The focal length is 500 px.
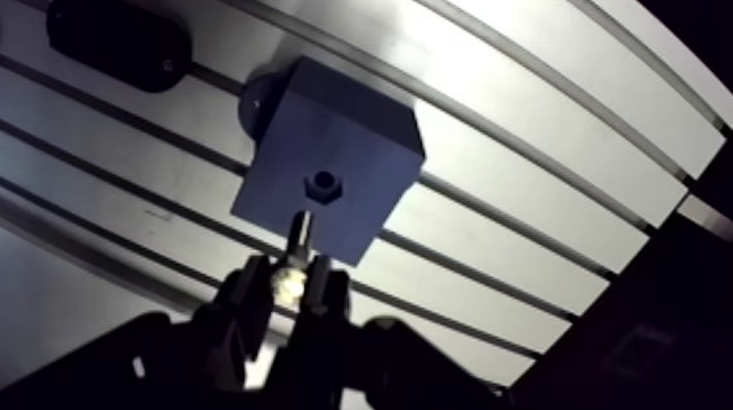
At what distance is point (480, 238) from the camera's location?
34.4cm

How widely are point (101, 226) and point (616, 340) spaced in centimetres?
193.5

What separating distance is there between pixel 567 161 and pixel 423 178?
97 mm

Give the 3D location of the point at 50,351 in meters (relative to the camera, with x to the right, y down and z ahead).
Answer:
(-0.302, 0.136, 0.392)

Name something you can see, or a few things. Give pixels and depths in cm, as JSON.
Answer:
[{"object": "slim metal bolt", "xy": [301, 238], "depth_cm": 18.6}]

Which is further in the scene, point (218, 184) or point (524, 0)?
point (218, 184)

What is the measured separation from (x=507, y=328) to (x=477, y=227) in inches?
4.17

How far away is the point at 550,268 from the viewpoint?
0.359m

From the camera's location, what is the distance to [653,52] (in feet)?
0.893

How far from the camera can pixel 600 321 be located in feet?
5.618

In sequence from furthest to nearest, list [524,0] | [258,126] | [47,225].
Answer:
[47,225]
[258,126]
[524,0]

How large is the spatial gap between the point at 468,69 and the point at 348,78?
0.231ft

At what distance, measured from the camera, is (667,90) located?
0.934ft

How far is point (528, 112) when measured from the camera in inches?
11.67

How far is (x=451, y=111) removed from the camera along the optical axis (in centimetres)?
30.5

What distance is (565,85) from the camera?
0.968 ft

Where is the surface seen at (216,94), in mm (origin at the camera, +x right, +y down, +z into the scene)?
(-92, -68, 291)

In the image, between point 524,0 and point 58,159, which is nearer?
point 524,0
